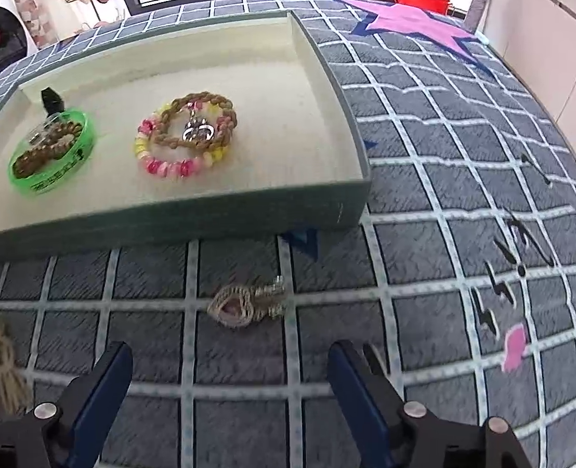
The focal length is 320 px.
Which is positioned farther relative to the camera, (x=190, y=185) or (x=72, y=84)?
(x=72, y=84)

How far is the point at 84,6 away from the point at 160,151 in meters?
1.947

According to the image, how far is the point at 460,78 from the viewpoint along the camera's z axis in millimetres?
244

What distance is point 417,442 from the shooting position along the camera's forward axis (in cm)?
6.1

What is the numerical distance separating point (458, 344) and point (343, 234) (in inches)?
2.98

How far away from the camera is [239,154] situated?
0.178m

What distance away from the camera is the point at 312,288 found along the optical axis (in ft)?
0.451

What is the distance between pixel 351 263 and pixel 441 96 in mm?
175

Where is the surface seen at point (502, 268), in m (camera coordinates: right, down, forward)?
(0.116, 0.015, 0.143)

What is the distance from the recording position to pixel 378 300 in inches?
5.30

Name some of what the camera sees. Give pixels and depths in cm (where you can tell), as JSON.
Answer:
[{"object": "green bangle", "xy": [53, 159]}, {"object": "grey-green tray", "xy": [154, 226], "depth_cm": 13.2}, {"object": "silver heart pendant", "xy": [245, 305], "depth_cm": 13.1}, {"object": "beaded bracelet", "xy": [185, 138]}]

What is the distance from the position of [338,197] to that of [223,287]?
0.062 meters

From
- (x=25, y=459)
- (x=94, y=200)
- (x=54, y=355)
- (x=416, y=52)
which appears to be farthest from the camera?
(x=416, y=52)

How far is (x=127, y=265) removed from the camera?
142 millimetres

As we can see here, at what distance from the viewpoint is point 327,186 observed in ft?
0.402

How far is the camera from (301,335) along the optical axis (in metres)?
0.126

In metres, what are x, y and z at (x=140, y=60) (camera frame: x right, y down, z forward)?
(-0.124, -0.162, 0.237)

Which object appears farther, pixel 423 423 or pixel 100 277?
pixel 100 277
